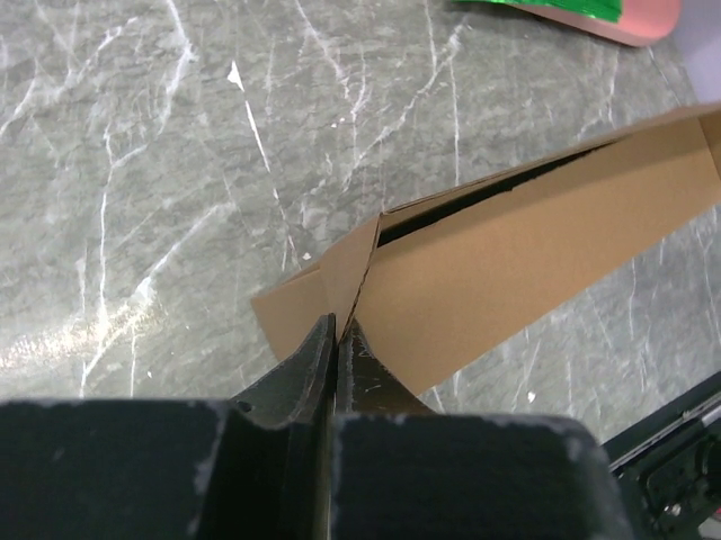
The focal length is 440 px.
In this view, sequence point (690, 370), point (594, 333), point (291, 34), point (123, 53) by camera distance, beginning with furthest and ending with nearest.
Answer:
point (690, 370)
point (594, 333)
point (291, 34)
point (123, 53)

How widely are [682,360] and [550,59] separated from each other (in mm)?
371

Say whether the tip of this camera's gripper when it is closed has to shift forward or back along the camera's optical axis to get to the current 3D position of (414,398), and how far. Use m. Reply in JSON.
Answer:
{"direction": "back", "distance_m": 0.071}

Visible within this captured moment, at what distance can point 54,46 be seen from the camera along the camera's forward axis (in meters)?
0.319

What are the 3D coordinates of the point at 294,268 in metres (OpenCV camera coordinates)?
(-0.051, -0.004, 0.351)

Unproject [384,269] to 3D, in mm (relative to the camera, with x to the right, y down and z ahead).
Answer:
(10, -1, 177)

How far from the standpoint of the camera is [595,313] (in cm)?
45.3

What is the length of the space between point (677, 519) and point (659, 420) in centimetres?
9.3

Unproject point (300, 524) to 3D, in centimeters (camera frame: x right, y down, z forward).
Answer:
(-1.0, 4.1, 7.2)

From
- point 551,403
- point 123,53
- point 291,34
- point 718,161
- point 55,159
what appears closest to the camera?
point 718,161

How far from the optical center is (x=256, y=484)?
0.048 metres

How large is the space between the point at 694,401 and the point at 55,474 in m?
0.615

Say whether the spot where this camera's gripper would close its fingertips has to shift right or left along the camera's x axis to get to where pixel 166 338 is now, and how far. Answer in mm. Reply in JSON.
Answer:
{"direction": "left", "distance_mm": 130}

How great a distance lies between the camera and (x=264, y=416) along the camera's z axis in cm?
6.8

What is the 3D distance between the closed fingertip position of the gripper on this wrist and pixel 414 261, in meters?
0.049

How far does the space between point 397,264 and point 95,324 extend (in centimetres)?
23.0

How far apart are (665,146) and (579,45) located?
0.349 meters

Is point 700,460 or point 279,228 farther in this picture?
point 700,460

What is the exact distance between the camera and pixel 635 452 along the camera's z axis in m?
0.442

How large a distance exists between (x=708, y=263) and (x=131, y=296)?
2.059ft

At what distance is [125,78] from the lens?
0.332 metres

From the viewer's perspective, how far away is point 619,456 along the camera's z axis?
0.433m

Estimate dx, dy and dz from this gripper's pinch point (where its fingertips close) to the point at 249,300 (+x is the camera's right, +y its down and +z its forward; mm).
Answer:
(-77, 4, 185)

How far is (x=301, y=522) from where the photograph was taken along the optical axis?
7.2cm

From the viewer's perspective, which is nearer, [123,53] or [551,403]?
[123,53]

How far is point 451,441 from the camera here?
32 mm

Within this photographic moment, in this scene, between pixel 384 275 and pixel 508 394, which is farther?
pixel 508 394
